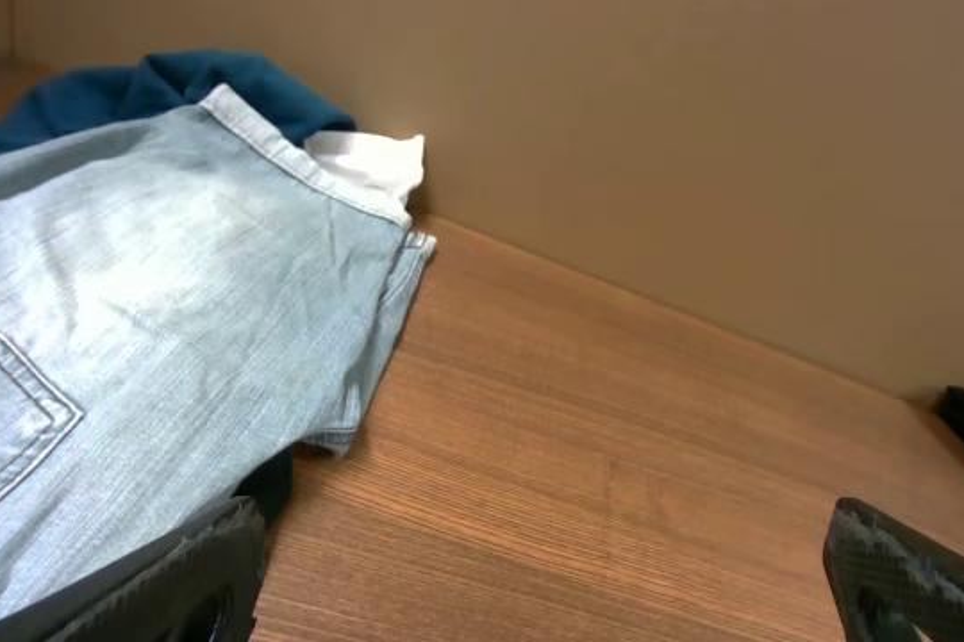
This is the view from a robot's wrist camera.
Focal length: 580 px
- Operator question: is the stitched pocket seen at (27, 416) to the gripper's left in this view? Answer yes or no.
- Yes
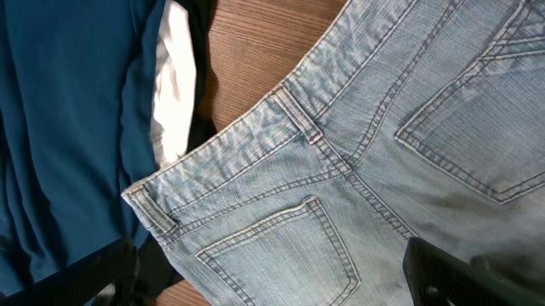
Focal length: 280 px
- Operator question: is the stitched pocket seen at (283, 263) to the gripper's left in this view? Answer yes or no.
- No
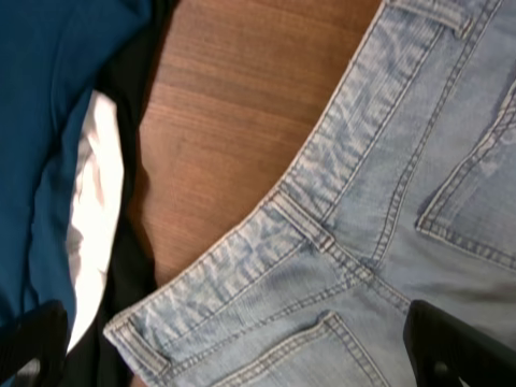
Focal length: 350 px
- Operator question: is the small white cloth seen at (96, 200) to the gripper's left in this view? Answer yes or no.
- Yes
